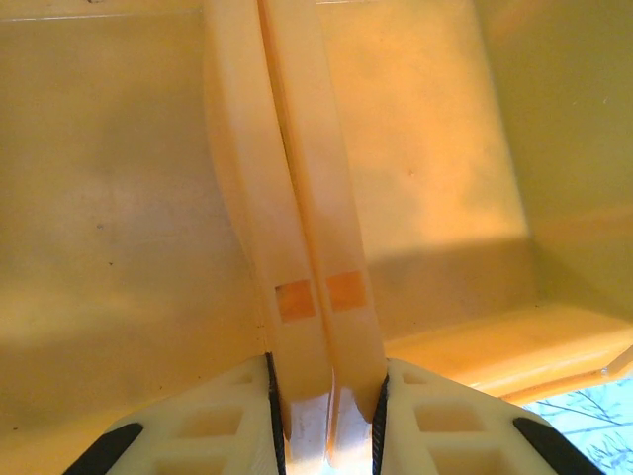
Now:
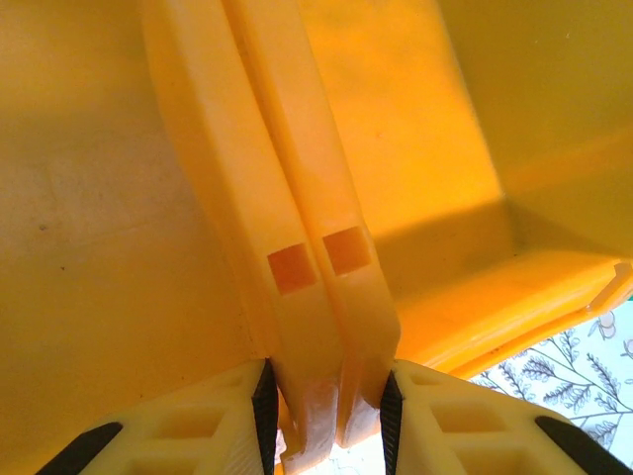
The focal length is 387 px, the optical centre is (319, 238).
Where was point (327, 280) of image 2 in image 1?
moved
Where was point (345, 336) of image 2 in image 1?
moved
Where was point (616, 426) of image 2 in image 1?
out of view
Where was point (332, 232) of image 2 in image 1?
moved
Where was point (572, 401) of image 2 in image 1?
out of view
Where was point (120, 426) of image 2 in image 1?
on the gripper
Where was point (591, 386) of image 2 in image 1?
out of view
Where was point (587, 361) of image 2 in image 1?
out of view
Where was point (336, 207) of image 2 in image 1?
moved
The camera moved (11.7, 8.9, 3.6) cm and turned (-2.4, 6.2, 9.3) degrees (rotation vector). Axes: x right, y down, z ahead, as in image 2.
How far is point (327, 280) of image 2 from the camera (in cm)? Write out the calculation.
In image 1: it moved, so can't triangulate
Estimated depth ≈ 6.6 cm
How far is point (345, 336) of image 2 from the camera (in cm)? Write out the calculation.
In image 1: it moved, so can't triangulate
Estimated depth ≈ 6.6 cm
